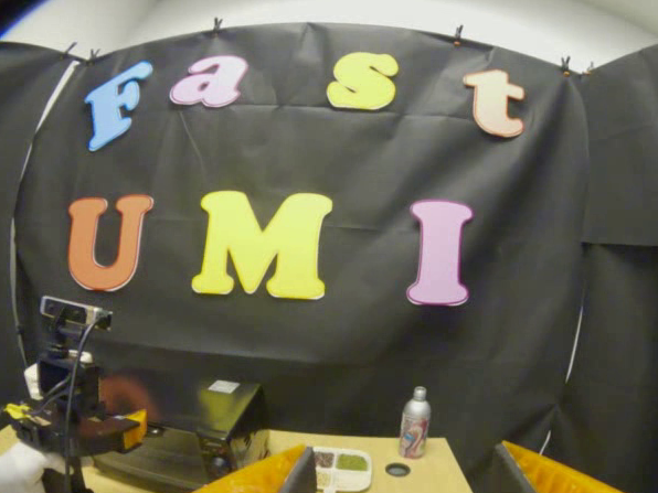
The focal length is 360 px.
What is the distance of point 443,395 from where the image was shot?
31.38 inches

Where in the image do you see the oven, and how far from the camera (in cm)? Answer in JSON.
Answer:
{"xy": [208, 422], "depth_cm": 48.1}

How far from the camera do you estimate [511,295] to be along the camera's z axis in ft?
2.700

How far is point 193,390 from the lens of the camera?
1.985 feet

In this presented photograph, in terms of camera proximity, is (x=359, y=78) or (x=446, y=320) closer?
(x=446, y=320)

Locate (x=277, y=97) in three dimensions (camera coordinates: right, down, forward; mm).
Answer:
(-176, -524, 985)

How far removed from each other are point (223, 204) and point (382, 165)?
436mm

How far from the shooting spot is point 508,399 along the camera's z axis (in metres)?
0.777

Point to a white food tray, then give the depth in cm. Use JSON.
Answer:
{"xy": [342, 469], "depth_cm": 57.8}

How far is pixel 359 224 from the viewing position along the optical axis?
0.889 meters

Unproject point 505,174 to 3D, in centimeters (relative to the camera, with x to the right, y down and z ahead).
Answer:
(46.0, -24.3, 85.7)

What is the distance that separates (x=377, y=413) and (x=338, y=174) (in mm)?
719

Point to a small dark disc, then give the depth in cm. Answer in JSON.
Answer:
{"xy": [398, 470], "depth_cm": 57.9}

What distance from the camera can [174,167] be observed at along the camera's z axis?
0.922 m

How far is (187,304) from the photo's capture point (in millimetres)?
882

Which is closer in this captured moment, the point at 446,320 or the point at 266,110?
the point at 446,320

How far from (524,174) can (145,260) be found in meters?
1.076

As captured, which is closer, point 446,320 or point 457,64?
point 446,320

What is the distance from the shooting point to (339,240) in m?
0.884

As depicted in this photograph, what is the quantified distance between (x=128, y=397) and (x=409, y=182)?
33.95 inches
